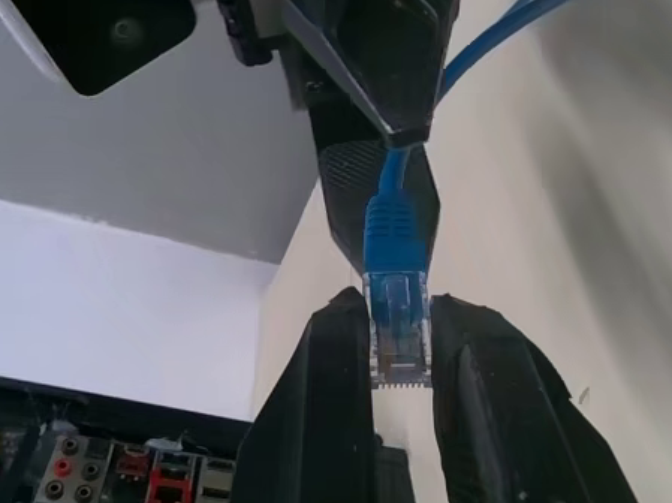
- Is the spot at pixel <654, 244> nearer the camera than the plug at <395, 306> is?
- No.
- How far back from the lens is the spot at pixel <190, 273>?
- 0.874 metres.
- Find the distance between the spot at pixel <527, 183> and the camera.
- 0.263 metres.
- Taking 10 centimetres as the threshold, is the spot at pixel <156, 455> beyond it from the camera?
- Yes.
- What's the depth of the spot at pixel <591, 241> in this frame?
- 0.212 metres.
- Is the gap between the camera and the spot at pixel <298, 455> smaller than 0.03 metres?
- No.
